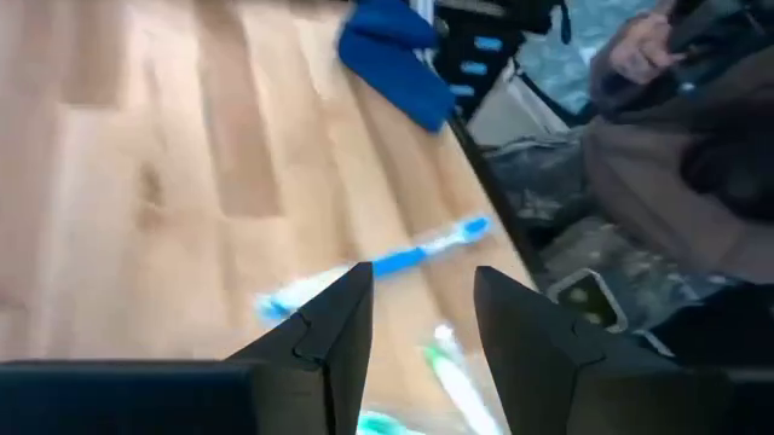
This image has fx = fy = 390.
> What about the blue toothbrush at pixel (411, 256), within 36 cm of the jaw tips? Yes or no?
Yes
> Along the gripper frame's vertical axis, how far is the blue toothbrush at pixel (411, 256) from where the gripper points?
6.7 cm down
